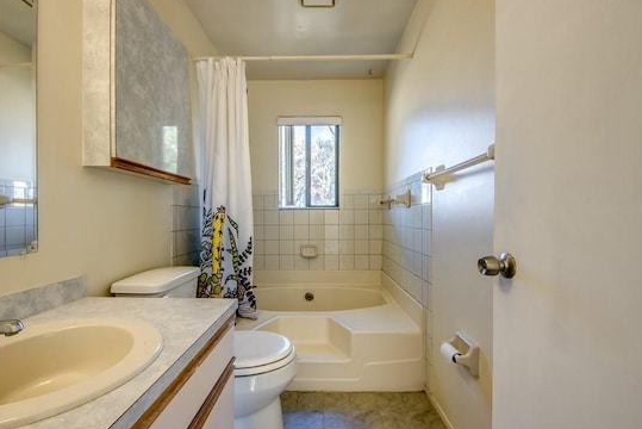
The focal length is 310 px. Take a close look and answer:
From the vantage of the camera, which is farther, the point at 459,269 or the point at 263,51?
the point at 263,51

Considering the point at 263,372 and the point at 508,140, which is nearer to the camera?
the point at 508,140

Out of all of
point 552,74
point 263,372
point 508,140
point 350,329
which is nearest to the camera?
point 552,74

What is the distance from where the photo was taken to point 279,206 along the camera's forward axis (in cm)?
295

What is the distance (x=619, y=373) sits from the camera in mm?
387

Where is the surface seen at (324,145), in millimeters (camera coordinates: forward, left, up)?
(3047, -30, 664)

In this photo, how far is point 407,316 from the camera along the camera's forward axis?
2037 millimetres

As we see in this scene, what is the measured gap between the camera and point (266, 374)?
1.19m

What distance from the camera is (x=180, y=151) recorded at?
1.60 m

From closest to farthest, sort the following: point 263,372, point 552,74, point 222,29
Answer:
point 552,74 → point 263,372 → point 222,29

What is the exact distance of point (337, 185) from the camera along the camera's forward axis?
9.86ft

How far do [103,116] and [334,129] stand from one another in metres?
2.21

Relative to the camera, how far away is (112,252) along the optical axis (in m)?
1.20

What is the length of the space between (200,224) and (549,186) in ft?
6.58

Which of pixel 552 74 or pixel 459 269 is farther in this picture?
pixel 459 269

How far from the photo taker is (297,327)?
207 cm

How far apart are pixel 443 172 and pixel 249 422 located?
135 centimetres

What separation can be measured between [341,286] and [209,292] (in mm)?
1383

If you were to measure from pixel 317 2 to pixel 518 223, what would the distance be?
1.88m

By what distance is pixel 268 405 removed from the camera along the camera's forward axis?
4.25ft

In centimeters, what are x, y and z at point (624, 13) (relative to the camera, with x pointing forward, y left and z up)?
(41, -38, 25)

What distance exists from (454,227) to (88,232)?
1.46 meters

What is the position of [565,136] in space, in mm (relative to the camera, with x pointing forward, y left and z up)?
(498, -385, 122)
